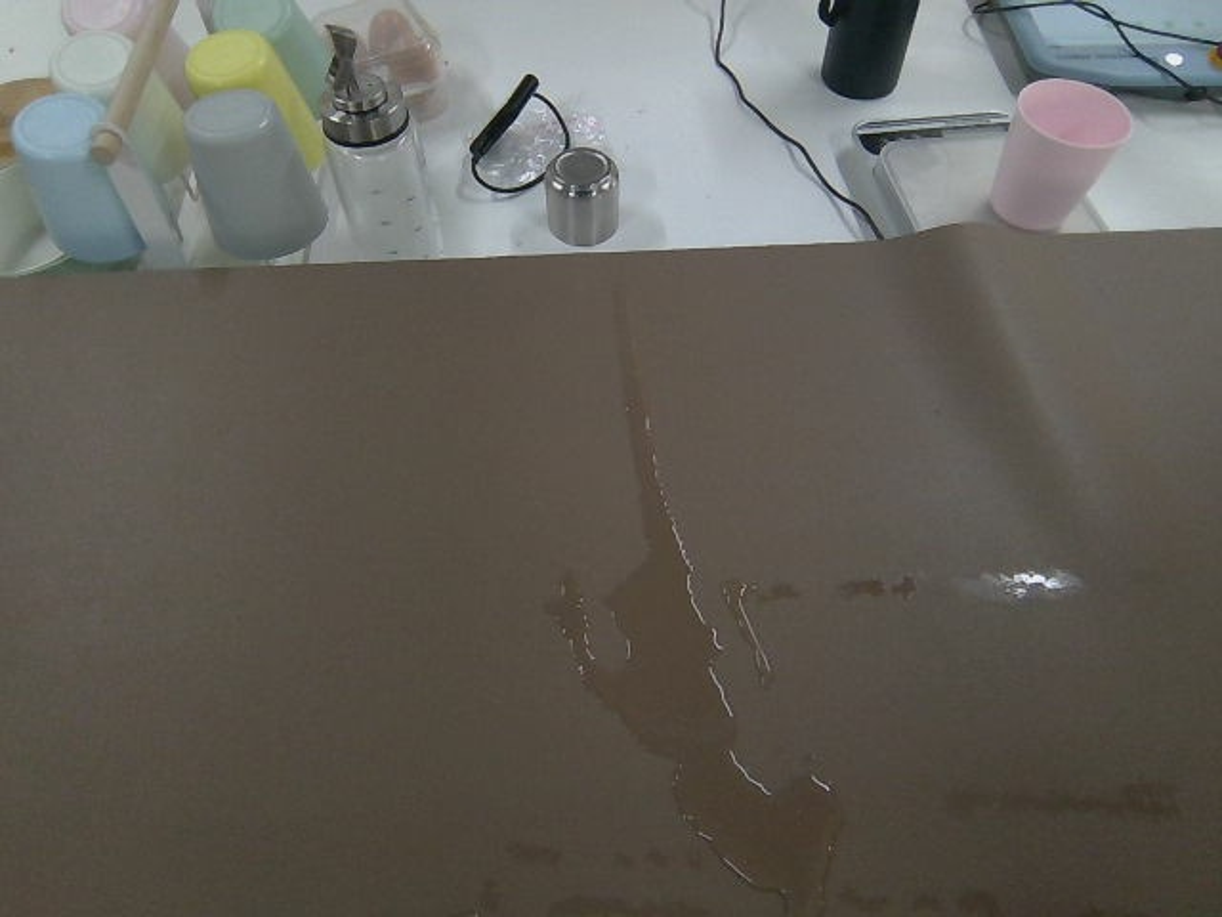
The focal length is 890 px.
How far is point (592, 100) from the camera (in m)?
0.81
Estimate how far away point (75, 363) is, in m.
0.49
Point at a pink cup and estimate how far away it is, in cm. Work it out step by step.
Pixel: (1072, 125)
Edge pixels: (1005, 141), (1102, 170)
Size in the image = √((1102 − 1005)² + (170 − 141)²) = 101 px
True size ≈ 6.5 cm
Distance = focal length × true size ÷ size in the image = 890 × 6.5 ÷ 101 = 57.3 cm
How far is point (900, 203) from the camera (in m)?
0.68
